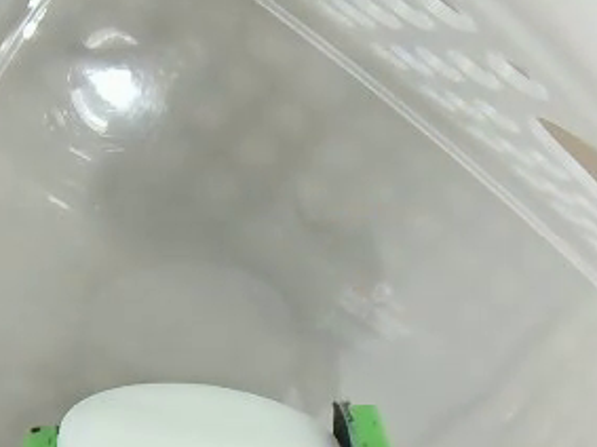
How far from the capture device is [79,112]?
0.456 feet

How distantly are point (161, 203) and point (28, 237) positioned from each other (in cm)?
2.8

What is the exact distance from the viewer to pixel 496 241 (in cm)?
16.1

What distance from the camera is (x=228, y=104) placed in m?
0.143

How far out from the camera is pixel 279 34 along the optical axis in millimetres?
141

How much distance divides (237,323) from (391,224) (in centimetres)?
3.8

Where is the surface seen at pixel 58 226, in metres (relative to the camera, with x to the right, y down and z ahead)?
(-0.047, 0.000, 0.145)

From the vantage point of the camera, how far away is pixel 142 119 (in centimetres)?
14.2

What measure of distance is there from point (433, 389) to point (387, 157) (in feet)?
0.183

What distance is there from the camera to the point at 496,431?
0.178 meters

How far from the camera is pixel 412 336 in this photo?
166 millimetres

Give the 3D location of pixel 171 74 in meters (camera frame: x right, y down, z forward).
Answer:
(-0.023, -0.028, 0.140)

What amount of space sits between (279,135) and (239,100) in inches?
0.41

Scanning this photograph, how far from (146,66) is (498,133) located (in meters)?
0.065

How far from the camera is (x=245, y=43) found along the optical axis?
14.0 centimetres

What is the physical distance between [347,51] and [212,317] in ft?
0.197

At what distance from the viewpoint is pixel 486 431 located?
0.581 ft

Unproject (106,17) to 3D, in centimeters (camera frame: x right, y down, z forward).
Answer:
(-3.4, -3.8, 13.5)
